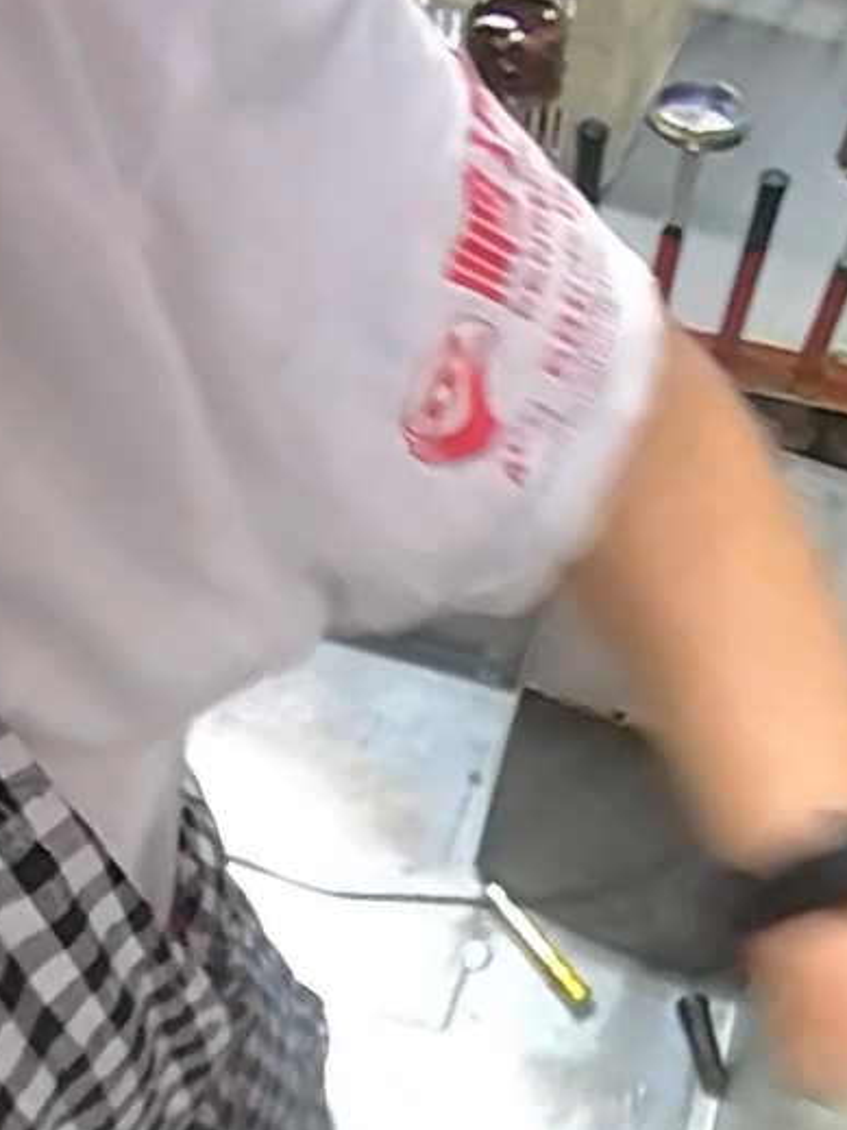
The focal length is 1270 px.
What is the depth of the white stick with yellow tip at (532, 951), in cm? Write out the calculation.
Edges: (486, 884), (592, 1015)
Physical size ≈ 10.4 cm
Apparent size = sqrt((592 - 486)^2 + (1015 - 884)^2) = 169 px
Distance from the camera = focal length * physical size / apparent size = 1270 * 10.4 / 169 = 78.2 cm
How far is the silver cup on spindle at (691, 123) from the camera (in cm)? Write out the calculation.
Edges: (645, 119), (749, 120)
Physical size ≈ 5.9 cm
Apparent size = sqrt((749 - 645)^2 + (120 - 119)^2) = 104 px
Distance from the camera = focal length * physical size / apparent size = 1270 * 5.9 / 104 = 72.0 cm
